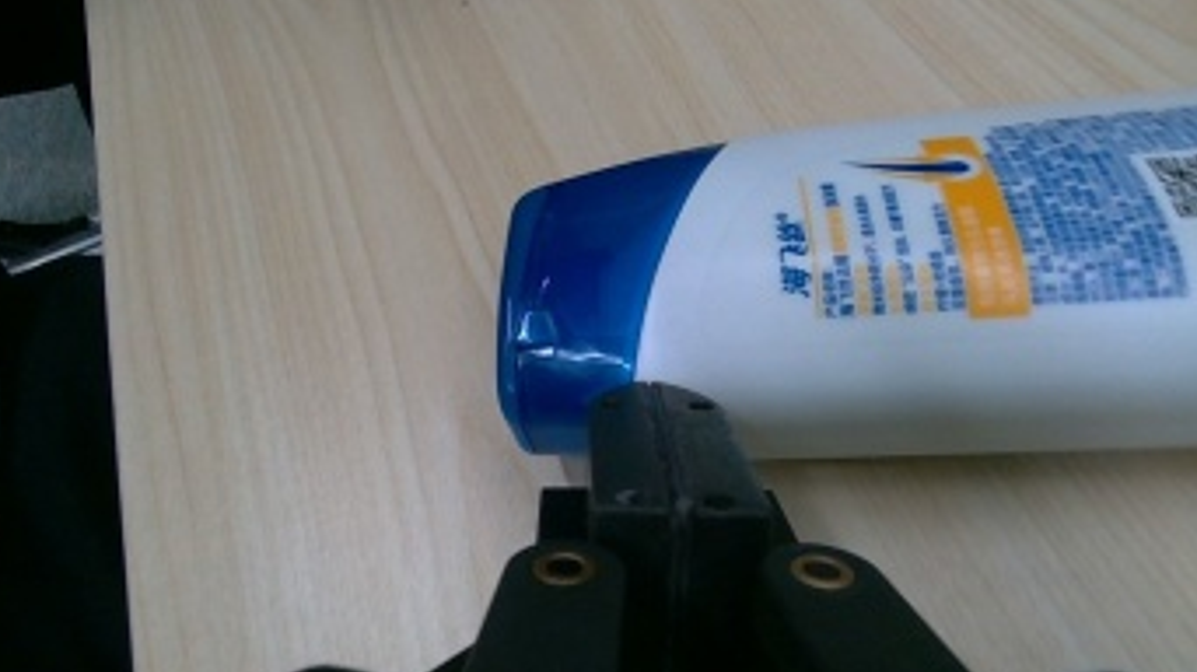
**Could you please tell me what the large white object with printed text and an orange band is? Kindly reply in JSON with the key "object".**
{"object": "bottle"}

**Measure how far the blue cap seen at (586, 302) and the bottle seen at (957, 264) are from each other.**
5.3 centimetres

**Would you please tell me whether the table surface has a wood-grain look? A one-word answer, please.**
Yes

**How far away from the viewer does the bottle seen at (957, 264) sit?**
10.6 centimetres

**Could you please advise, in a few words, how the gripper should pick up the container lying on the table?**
Open the jaws, then grip across its body.

